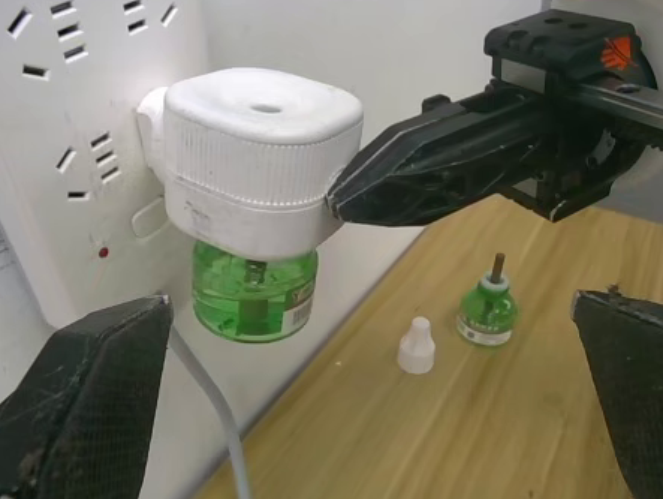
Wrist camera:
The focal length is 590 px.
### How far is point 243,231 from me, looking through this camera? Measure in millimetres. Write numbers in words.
One hundred seventy-one millimetres

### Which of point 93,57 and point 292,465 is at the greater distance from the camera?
Point 292,465

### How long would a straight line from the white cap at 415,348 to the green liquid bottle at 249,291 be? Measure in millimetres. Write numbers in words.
Two hundred forty-six millimetres

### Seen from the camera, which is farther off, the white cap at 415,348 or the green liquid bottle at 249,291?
The white cap

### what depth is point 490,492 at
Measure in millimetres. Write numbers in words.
Three hundred thirty-eight millimetres

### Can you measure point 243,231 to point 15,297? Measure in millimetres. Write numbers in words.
Ninety-three millimetres

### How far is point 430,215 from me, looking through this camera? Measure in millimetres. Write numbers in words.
One hundred sixty-nine millimetres

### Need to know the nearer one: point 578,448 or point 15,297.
Point 15,297

